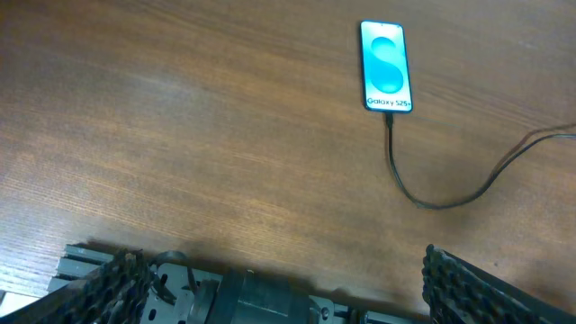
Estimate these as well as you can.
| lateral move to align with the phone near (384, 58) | Right 150 millimetres. |
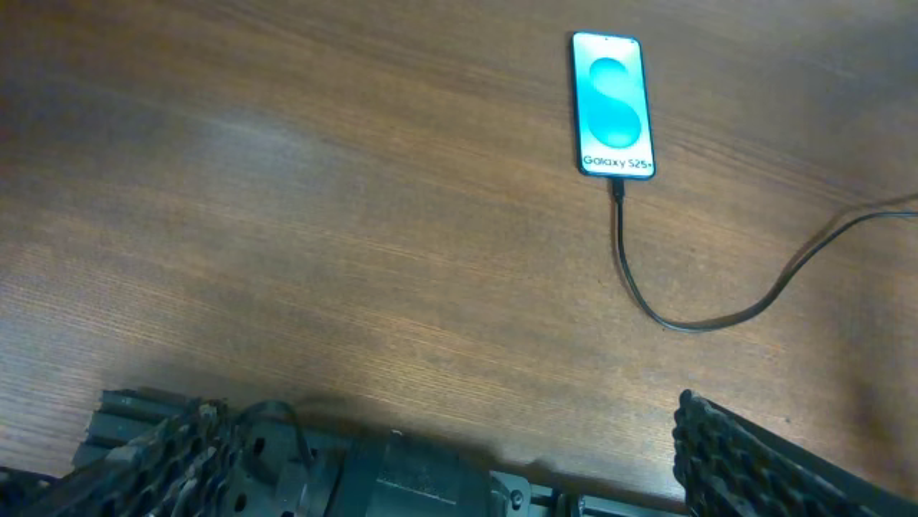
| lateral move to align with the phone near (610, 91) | Right 147 millimetres. |
